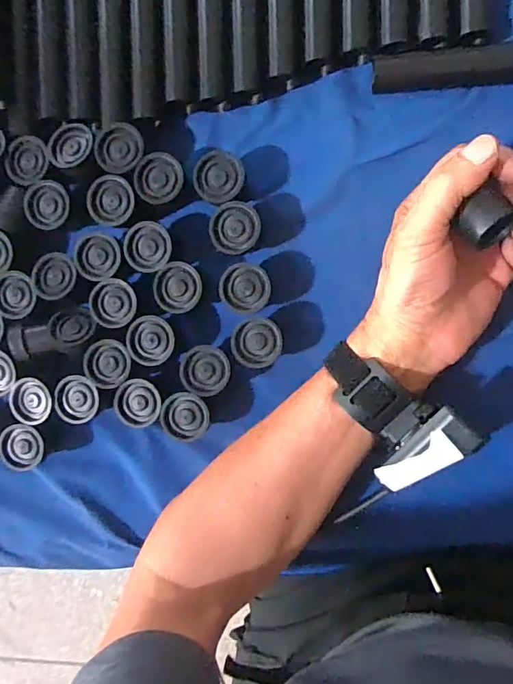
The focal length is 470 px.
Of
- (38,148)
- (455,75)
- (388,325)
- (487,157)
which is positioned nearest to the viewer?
(487,157)

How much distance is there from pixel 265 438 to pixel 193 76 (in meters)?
0.263

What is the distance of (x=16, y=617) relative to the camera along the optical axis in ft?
3.872

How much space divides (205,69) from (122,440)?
0.283 meters

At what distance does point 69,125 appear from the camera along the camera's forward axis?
13.86 inches

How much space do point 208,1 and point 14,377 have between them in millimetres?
311

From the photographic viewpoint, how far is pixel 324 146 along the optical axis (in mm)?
344

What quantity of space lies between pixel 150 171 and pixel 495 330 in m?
0.266

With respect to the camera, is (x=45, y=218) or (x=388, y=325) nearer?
(x=388, y=325)

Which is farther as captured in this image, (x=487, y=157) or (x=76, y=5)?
(x=76, y=5)

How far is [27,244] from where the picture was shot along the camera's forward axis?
1.159ft

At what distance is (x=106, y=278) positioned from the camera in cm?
34.6

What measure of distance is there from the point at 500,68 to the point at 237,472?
0.323 meters

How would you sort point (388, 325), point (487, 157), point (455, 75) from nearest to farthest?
point (487, 157)
point (388, 325)
point (455, 75)

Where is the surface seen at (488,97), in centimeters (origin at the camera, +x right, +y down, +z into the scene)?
(15.9, -16.8, 32.5)

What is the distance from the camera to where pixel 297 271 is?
35.0 centimetres

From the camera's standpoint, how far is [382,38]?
321mm

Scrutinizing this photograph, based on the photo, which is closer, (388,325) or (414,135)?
(388,325)

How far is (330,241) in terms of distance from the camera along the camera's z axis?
1.143ft

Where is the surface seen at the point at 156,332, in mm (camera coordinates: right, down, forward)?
(-72, -7, 340)

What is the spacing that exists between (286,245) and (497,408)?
19.0 centimetres

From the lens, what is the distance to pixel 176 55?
34.3 centimetres

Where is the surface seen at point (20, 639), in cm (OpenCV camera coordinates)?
(-59.6, 75.0, 119.1)
